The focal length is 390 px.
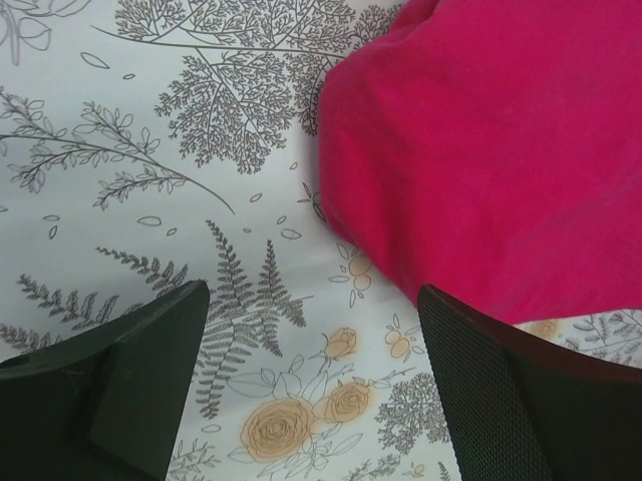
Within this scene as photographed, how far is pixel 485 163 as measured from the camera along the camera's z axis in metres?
0.154

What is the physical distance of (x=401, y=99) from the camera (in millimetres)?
137

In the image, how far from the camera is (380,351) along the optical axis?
0.218m

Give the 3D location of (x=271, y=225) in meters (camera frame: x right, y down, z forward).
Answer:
(-0.018, -0.008, 0.174)

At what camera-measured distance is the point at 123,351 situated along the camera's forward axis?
0.086 metres

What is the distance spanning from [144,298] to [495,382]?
13.5 centimetres

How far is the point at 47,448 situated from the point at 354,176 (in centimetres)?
12.5

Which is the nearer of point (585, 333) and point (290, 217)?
point (290, 217)

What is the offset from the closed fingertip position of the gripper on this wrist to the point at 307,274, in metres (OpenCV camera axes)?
(-0.001, -0.004, 0.039)

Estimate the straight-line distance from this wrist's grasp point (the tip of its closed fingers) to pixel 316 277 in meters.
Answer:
0.041

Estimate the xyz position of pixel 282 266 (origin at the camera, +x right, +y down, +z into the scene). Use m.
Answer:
(-0.014, 0.010, 0.182)

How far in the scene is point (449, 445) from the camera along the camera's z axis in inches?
10.47

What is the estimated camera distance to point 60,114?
135 millimetres

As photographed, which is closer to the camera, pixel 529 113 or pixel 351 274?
pixel 529 113

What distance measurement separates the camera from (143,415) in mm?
96

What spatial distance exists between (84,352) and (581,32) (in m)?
0.186

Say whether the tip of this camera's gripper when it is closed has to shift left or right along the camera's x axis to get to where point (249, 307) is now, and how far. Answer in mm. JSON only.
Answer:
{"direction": "left", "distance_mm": 28}

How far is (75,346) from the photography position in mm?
85

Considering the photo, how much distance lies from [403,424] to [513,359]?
187 mm

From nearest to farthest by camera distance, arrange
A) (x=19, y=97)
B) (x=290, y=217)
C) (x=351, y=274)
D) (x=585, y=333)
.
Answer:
(x=19, y=97) < (x=290, y=217) < (x=351, y=274) < (x=585, y=333)

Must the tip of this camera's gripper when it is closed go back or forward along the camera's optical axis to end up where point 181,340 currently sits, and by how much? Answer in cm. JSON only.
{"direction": "back", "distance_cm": 2.7}

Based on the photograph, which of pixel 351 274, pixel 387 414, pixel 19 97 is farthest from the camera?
pixel 387 414

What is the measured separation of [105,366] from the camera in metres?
0.079

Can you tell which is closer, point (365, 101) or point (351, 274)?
point (365, 101)

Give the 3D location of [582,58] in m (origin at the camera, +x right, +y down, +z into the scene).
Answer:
(0.101, -0.070, 0.146)

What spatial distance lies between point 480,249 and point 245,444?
0.153 metres

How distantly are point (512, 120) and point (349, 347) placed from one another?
0.132 meters
